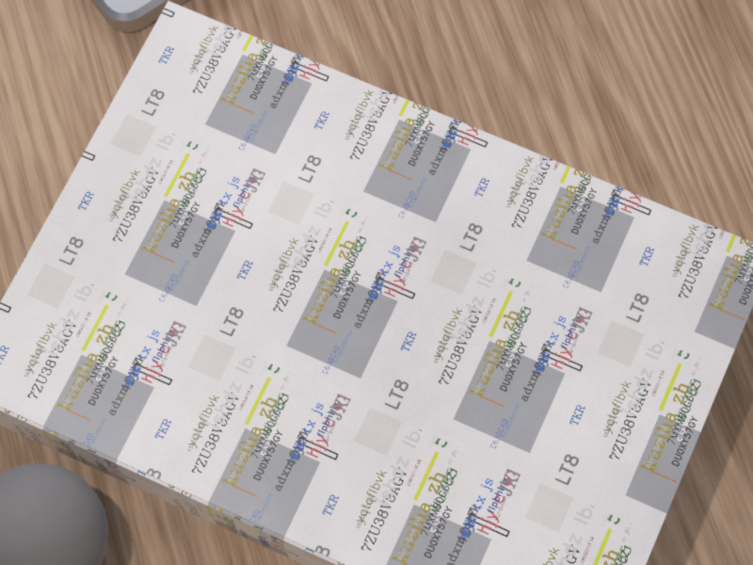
Can you tell how far the spot at (219,198) is from the camera?
Answer:
56.9 cm.
Roughly how far is the spot at (219,198) from the spot at (510,212) in the actual scene?
Answer:
9.2 cm.
i need the depth for the spot at (518,490)
Answer:
53.6 cm.
In this picture, how far from the camera is the spot at (339,227)?
Answer:
56.5 cm.
i need the depth for the spot at (510,212)
Answer:
56.6 cm.
